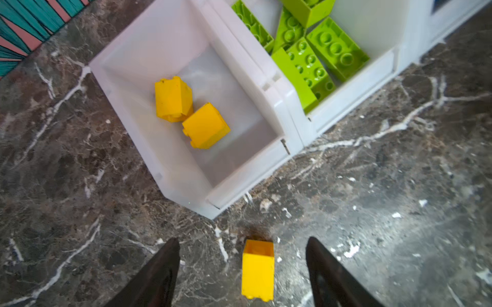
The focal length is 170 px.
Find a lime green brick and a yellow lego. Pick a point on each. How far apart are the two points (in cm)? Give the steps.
Lime green brick: pixel (291, 31), depth ≈ 19.7 cm
Yellow lego: pixel (205, 127), depth ≈ 18.7 cm
Offset in the image plane ≈ 14.1 cm
Depth offset = 19.7 − 18.7 = 1.0 cm
Distance = √(offset in the image plane² + depth offset²) = √(14.1² + 1.0²) = 14.1 cm
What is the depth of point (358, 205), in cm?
19.0
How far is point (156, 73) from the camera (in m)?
0.208
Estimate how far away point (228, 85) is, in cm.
22.0
